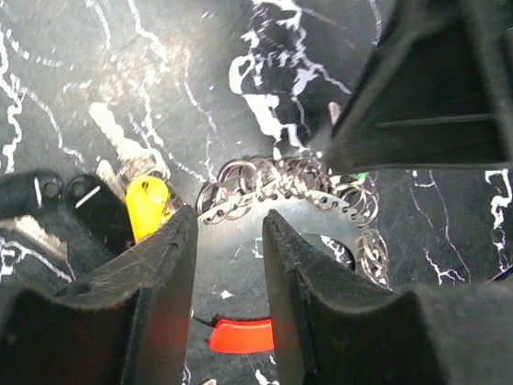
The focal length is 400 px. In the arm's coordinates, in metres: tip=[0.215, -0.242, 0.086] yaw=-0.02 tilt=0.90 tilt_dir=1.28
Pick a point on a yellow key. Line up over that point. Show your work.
Yellow key: pixel (148, 190)
Spot straight below the gripper: (187, 197)
Gap right in the image ~ -0.021 m
Gap up in the image ~ 0.005 m
Image right, in the arm's axes = (cos(yaw), sin(yaw)) = (cos(-0.02), sin(-0.02)) = (1.000, -0.020)
Image up, in the arm's axes = (-sin(yaw), cos(yaw)) = (0.020, 1.000)
Move = gap right * image right + gap up * image up = -0.021 * (1.000, -0.020) + 0.005 * (0.020, 1.000) = (-0.021, 0.005) m
New position = tip + move = (0.215, -0.242) + (-0.021, 0.005) = (0.194, -0.237) m
Length of the move = sqrt((-0.021)**2 + 0.005**2) = 0.022 m
Lined up to begin with (within 0.02 m)? 0.022 >= 0.02, so no
